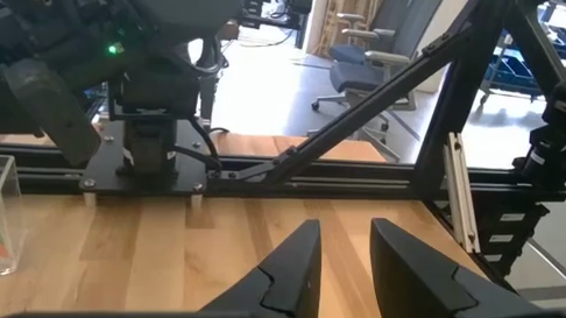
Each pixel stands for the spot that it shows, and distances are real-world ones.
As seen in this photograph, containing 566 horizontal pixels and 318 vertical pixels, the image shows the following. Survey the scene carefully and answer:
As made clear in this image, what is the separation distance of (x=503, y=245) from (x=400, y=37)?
211.1 cm

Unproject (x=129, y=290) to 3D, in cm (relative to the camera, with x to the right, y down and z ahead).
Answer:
(-12.5, 10.8, 31.6)

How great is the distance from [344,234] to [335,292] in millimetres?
91

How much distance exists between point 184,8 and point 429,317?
22.0 cm

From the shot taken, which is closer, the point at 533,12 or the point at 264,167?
the point at 264,167

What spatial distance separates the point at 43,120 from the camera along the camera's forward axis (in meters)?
0.21

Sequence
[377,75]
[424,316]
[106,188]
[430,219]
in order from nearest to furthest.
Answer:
[424,316], [106,188], [430,219], [377,75]

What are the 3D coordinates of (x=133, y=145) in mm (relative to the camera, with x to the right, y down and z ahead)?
(-155, -14, 406)

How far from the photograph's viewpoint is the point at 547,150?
1.847 feet

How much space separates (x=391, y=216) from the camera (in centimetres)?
47.6

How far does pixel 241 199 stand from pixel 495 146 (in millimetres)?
3174

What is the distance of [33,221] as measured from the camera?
14.65 inches

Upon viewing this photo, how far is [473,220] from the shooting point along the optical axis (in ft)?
1.48

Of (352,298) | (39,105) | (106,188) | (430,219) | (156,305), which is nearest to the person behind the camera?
(39,105)

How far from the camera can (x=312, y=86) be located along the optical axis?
3.71m

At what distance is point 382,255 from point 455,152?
435 mm

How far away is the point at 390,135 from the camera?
117.29 inches

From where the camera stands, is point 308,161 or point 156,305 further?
point 308,161

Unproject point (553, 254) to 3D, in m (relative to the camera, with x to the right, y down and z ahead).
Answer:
(1.532, 0.540, 1.984)

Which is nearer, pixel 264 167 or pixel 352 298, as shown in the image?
pixel 352 298

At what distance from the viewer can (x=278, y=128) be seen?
2664 millimetres

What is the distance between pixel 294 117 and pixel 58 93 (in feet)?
8.94

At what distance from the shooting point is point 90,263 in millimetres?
336
